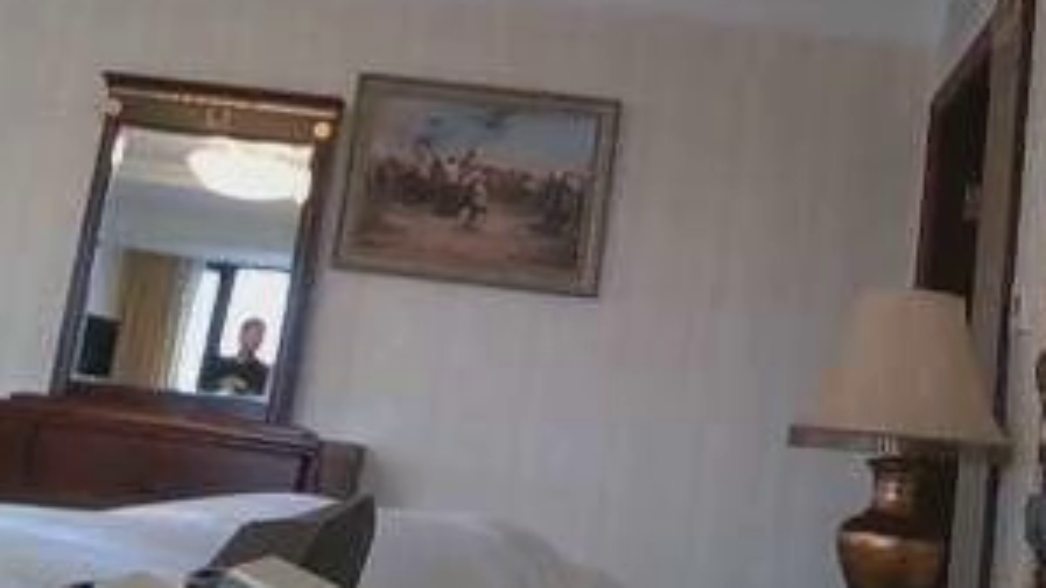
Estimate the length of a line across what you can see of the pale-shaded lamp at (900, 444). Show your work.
Actual span ~ 53.4 cm
Edge pixels: (856, 304), (940, 571)
Apparent span = sqrt((940 - 856)**2 + (571 - 304)**2) = 280 px
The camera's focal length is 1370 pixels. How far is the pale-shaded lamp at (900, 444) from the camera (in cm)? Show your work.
Depth = focal length * actual span / apparent span = 1370 * 53.4 / 280 = 261.3 cm
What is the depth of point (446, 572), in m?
1.586
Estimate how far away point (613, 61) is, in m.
4.179
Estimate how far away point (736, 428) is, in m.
3.969
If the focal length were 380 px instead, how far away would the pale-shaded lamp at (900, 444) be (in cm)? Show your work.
Depth = focal length * actual span / apparent span = 380 * 53.4 / 280 = 72.5 cm
